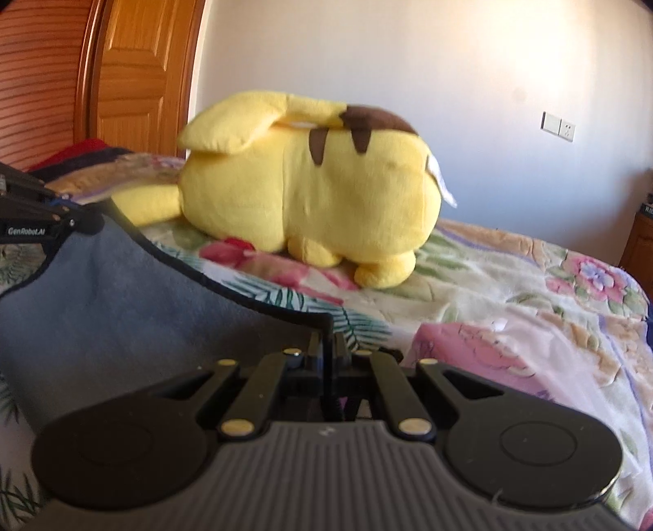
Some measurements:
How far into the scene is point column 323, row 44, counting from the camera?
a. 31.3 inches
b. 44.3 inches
b
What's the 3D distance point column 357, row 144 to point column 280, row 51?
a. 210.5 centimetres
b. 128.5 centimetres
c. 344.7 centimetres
b
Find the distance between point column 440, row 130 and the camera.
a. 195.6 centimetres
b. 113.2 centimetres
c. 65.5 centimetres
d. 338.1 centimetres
b
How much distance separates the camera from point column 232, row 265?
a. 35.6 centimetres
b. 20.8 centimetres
a
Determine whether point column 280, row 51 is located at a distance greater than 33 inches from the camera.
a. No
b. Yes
b
